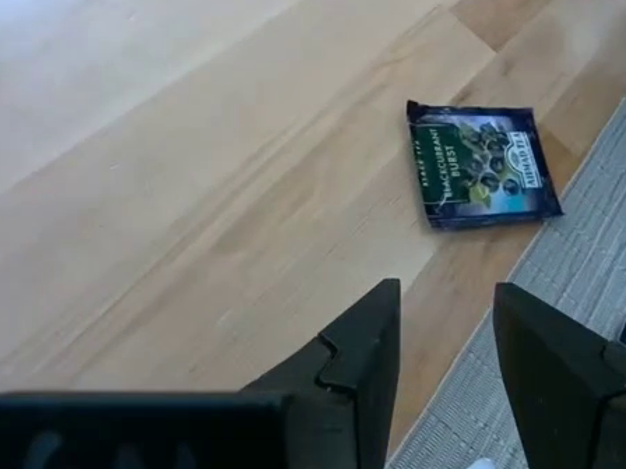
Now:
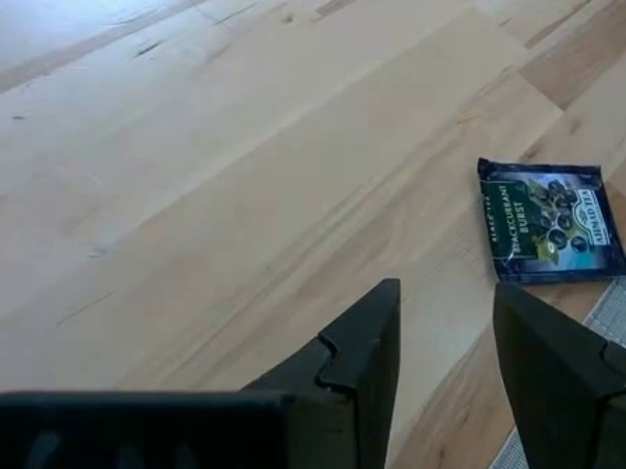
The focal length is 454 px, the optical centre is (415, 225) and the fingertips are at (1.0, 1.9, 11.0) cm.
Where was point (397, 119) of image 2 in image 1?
[320, 59]
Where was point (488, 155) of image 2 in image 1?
[418, 98]
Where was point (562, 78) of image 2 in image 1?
[495, 18]
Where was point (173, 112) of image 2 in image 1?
[59, 49]
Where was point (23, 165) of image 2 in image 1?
out of view
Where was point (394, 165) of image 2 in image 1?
[318, 109]
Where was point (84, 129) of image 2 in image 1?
out of view
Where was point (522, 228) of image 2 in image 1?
[453, 173]
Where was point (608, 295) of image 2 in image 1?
[540, 236]
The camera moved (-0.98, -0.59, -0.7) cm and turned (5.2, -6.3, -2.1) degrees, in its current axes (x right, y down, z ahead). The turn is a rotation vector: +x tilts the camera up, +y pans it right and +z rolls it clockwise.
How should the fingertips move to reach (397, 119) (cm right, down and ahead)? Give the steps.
In image 1: (320, 59)
Lens distortion: small
With the camera's turn undone = (320, 59) rotated by (-5.2, 6.3, 2.1) degrees = (378, 104)
Parallax in x = 378 - 397 = -19 px
Pixels from centre = 378 - 415 = -37 px
Depth = (focal length · move right - pixels from centre · move ahead) / parallax = (454 · (-0.98) - (-37) · (-0.7)) / (-19) = (-444.92 - 25.9) / (-19) = -470.82 / (-19) = 24.8 cm
Right of the camera = (x - centre x) · depth / focal length = (397 - 415) · 24.8 / 454 = -1.0 cm
Down from the camera = (y - centre y) · depth / focal length = (119 - 225) · 24.8 / 454 = -5.8 cm
Offset = (right, down, depth) - fingertips = (-1.0, -5.8, 24.8) - (1.0, 1.9, 11.0) = (-2.0, -7.7, 13.8) cm
Would the fingertips close on that exact spot? no
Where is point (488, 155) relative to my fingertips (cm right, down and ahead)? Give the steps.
In image 1: (418, 98)
Lens distortion: small
With the camera's turn undone = (418, 98) rotated by (-5.2, 6.3, 2.1) degrees = (471, 142)
Parallax in x = 471 - 488 = -17 px
Pixels from centre = 471 - 415 = 56 px
Depth = (focal length · move right - pixels from centre · move ahead) / parallax = (454 · (-0.98) - 56 · (-0.7)) / (-17) = (-444.92 - (-39.2)) / (-17) = -405.72 / (-17) = 23.9 cm
Right of the camera = (x - centre x) · depth / focal length = (488 - 415) · 23.9 / 454 = 3.8 cm
Down from the camera = (y - centre y) · depth / focal length = (155 - 225) · 23.9 / 454 = -3.7 cm
Offset = (right, down, depth) - fingertips = (3.8, -3.7, 23.9) - (1.0, 1.9, 11.0) = (2.8, -5.6, 12.9) cm
Would the fingertips close on that exact spot? no
